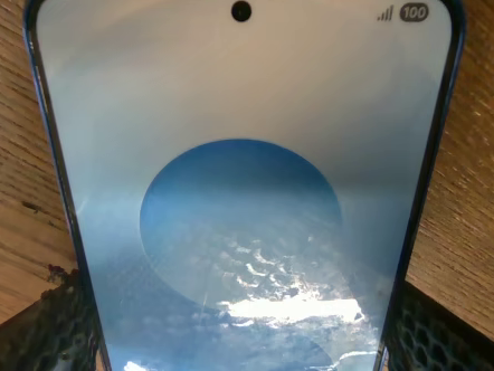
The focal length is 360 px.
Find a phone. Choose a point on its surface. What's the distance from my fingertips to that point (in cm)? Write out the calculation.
Where the fingertips would meet: pixel (245, 298), depth ≈ 9.5 cm
Phone: pixel (244, 93), depth ≈ 6.5 cm
Forward = object depth − fingertip depth = 6.5 − 9.5 = -3.0 cm
Right of the fingertips ≈ 0.0 cm
Down from the fingertips ≈ -4.7 cm
Straight-line distance = √(forward² + right² + down²) = √((-3.0)² + 0.0² + (-4.7)²) = 5.6 cm
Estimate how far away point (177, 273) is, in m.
0.082
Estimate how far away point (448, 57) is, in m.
0.063
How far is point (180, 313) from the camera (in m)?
0.088
